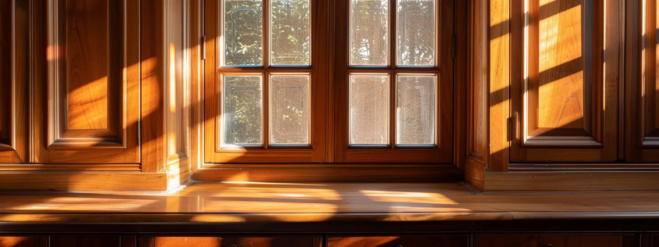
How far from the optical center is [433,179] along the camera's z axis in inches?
72.5

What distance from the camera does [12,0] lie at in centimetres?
156

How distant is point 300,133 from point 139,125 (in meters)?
0.66

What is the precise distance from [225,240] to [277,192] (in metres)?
0.35

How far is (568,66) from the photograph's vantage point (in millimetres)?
1591

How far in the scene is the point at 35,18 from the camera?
5.12ft

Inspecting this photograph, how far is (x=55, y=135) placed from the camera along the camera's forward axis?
159 cm

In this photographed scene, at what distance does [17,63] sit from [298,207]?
123 cm

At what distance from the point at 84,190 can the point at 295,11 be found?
113 centimetres

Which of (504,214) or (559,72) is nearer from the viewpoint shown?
(504,214)

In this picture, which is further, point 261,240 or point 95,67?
point 95,67

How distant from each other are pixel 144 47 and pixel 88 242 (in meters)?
0.72

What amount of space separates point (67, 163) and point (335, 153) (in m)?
1.08

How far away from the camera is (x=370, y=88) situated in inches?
72.6

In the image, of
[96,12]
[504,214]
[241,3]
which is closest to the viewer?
[504,214]

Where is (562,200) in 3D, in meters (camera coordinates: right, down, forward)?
(0.82, 0.27, 1.44)

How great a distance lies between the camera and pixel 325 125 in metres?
1.83

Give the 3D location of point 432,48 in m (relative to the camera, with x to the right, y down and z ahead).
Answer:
(0.47, -0.34, 1.86)

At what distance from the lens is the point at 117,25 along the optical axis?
1.57m

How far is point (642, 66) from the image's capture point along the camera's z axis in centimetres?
160

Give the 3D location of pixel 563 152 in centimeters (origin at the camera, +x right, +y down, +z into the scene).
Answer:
(91, 11, 160)

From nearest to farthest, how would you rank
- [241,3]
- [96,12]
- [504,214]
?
[504,214], [96,12], [241,3]

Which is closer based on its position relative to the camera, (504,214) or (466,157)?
(504,214)
